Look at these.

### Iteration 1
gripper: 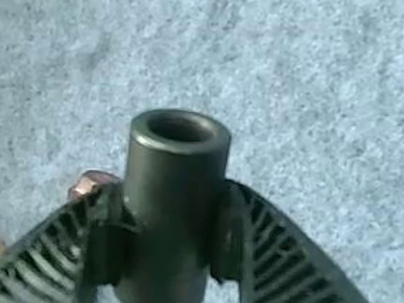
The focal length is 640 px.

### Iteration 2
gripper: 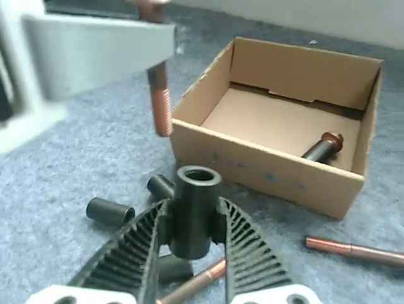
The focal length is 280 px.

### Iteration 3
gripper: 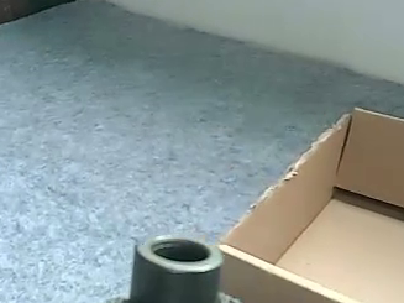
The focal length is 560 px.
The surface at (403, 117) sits 0.444 meters from the camera.
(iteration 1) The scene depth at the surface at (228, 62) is 0.212 meters.
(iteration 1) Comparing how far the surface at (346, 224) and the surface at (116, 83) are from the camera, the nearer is the surface at (346, 224).
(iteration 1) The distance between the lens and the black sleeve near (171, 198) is 0.114 meters.
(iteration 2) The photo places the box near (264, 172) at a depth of 0.220 meters.
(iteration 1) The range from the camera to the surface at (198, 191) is 0.115 meters.
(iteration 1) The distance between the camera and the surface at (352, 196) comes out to 0.191 meters.
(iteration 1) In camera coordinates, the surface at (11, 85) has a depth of 0.259 meters.
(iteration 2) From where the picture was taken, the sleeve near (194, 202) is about 0.111 meters away.
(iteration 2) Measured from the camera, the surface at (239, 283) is 0.079 meters away.
